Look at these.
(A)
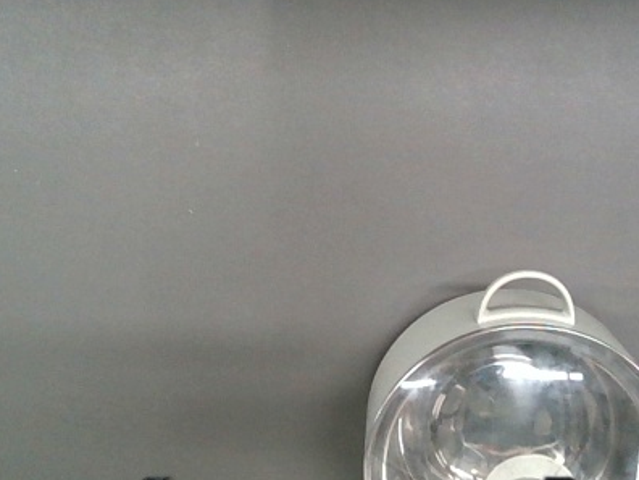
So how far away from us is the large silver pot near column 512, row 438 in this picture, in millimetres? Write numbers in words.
Five hundred fifty millimetres
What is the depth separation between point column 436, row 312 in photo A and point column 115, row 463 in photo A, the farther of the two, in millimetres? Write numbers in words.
One hundred seven millimetres
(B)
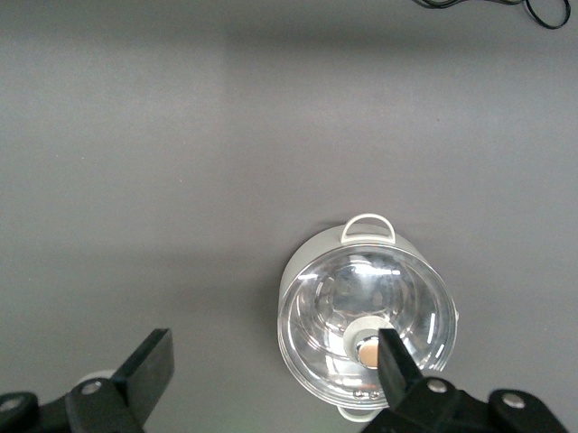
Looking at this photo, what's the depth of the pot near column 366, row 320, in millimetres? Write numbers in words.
Four hundred twenty-four millimetres
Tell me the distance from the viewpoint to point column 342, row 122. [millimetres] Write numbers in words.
Five hundred fifty millimetres
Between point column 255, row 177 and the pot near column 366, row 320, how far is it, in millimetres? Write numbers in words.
Two hundred eighty-two millimetres
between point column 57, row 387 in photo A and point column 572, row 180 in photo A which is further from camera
Point column 57, row 387 in photo A
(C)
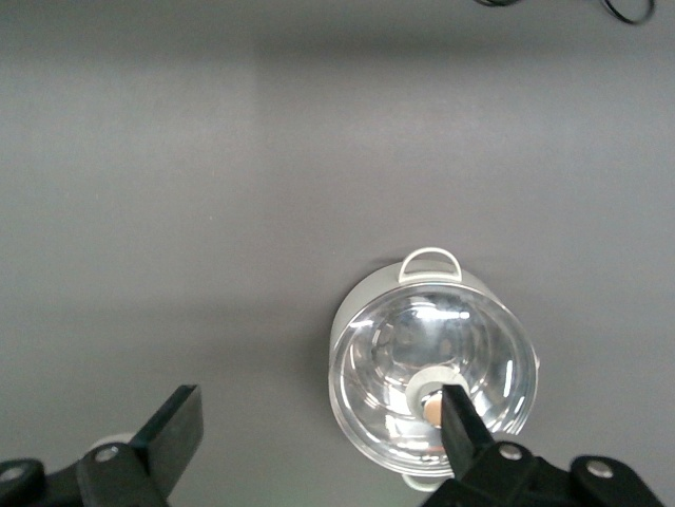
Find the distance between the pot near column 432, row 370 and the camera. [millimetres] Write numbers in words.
Four hundred twenty-seven millimetres
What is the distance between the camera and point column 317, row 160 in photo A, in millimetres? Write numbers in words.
Five hundred seventy millimetres
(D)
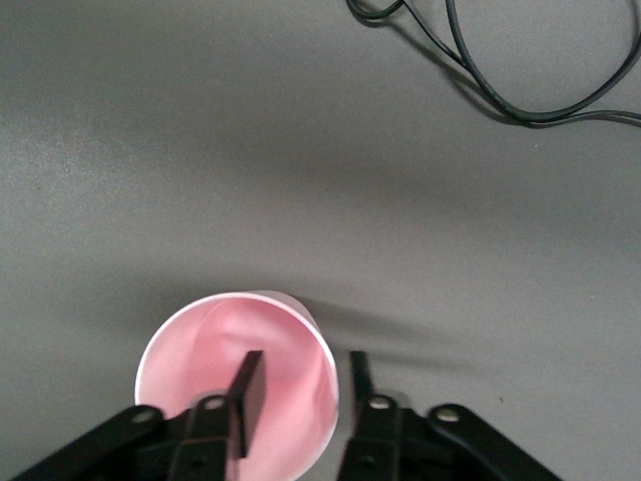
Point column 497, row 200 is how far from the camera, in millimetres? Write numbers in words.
Two hundred twenty-nine millimetres
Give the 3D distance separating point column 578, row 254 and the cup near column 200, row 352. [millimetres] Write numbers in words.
Two hundred twenty millimetres
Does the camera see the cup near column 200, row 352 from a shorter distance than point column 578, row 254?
Yes
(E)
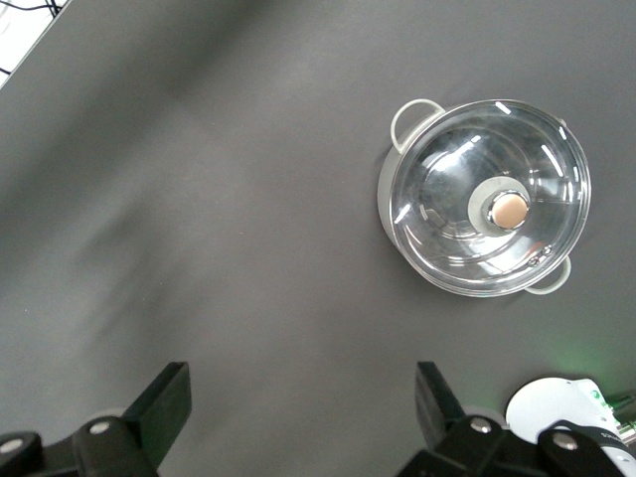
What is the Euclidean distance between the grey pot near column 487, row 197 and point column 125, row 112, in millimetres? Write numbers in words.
Five hundred twenty-six millimetres
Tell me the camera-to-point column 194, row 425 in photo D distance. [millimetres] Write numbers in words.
One hundred eight millimetres
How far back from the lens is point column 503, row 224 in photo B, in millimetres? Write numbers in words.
Five hundred seventy-one millimetres
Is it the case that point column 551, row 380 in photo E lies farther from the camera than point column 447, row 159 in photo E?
Yes
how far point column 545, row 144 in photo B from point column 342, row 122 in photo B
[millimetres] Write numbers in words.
Three hundred twenty-three millimetres
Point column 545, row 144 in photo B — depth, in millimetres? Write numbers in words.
Five hundred forty-six millimetres
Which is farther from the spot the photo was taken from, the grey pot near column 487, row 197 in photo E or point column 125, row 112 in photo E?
Point column 125, row 112 in photo E
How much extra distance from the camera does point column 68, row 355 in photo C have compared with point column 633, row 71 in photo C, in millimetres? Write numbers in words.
Eighty-nine millimetres
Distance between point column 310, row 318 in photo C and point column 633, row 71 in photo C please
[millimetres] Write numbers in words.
Five hundred forty-six millimetres
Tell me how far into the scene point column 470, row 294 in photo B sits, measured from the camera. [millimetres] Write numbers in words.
Five hundred ninety-three millimetres
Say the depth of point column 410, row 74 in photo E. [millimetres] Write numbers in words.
Five hundred fifty-five millimetres
